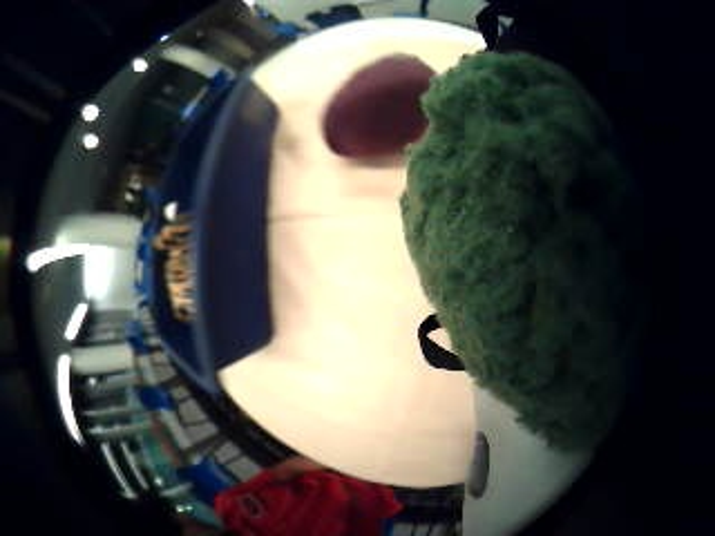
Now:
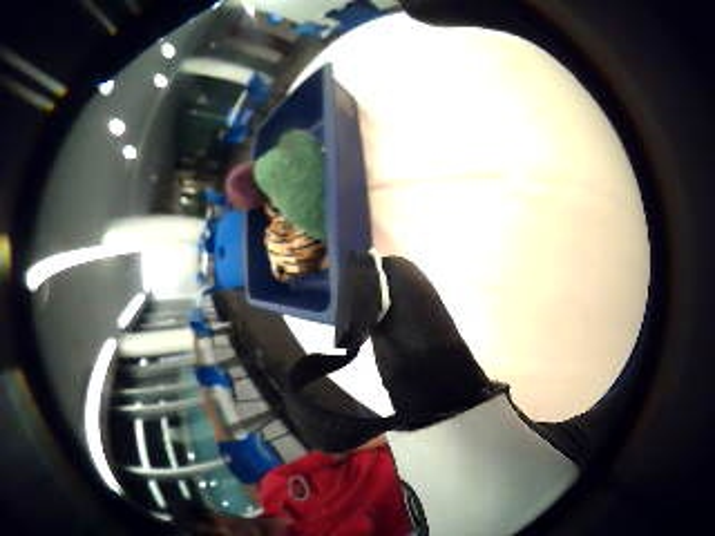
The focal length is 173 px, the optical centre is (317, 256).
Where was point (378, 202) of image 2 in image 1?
[279, 235]
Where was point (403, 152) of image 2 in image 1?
[314, 180]
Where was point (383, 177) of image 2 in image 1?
[289, 208]
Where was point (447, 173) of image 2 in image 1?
[361, 209]
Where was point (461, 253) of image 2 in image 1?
[368, 311]
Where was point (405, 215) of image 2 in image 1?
[307, 259]
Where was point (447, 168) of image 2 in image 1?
[362, 204]
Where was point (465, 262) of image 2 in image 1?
[373, 322]
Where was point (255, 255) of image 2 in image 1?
[161, 287]
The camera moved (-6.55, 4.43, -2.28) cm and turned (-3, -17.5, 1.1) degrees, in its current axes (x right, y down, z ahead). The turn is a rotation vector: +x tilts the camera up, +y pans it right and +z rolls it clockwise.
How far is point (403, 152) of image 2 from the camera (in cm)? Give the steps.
In image 1: (314, 180)
Lens distortion: too large to triangulate
Depth by eye ≈ 19.6 cm
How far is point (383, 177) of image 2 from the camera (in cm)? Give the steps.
In image 1: (289, 208)
Lens distortion: too large to triangulate
Depth by eye ≈ 21.9 cm
